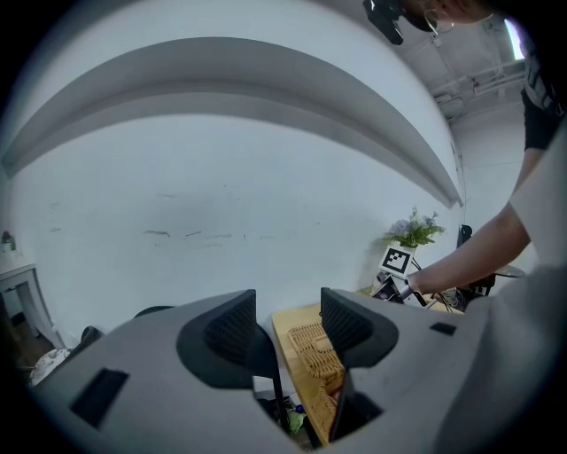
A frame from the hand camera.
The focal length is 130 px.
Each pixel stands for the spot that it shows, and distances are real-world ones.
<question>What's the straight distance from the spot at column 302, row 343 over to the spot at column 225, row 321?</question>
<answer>320 mm</answer>
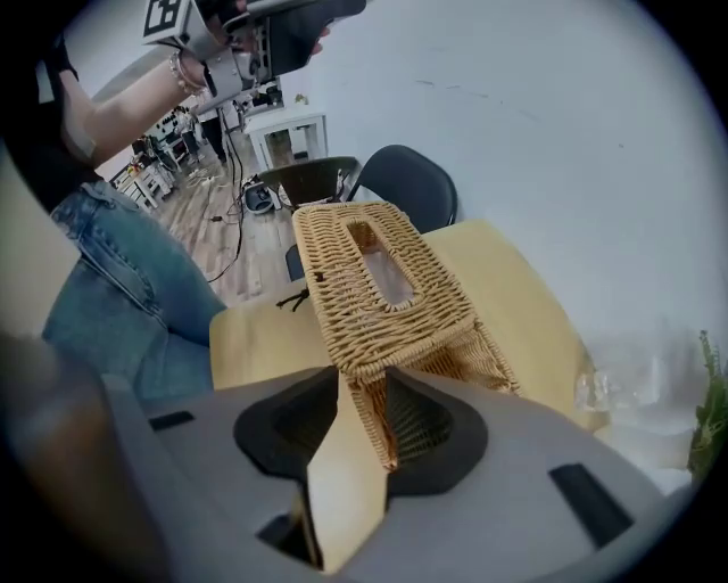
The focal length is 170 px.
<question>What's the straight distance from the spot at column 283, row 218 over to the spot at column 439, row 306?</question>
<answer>1627 mm</answer>
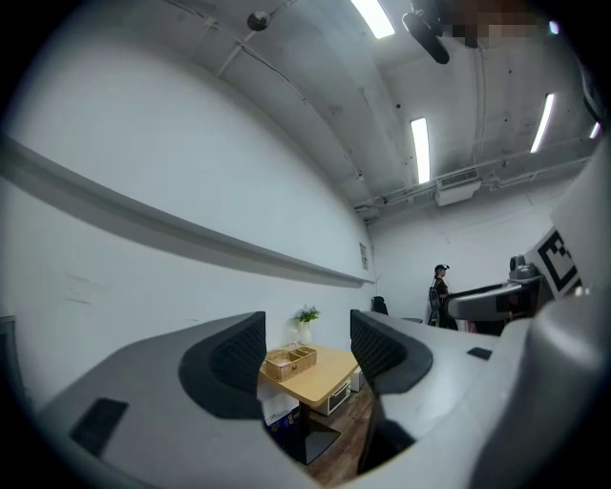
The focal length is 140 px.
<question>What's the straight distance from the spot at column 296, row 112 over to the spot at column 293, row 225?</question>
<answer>1496 mm</answer>
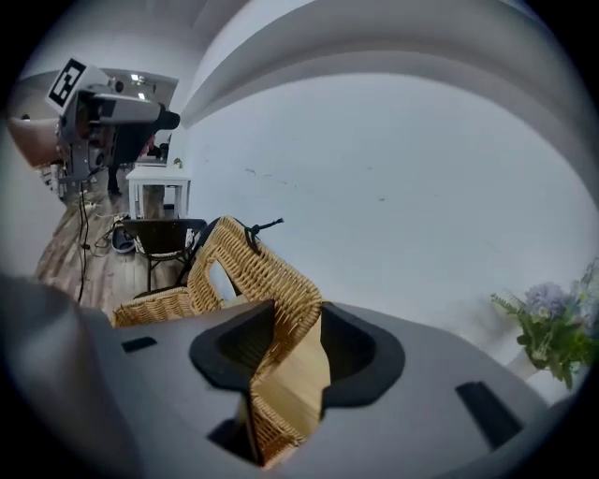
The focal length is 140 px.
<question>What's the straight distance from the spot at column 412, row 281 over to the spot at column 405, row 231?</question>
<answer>100 mm</answer>
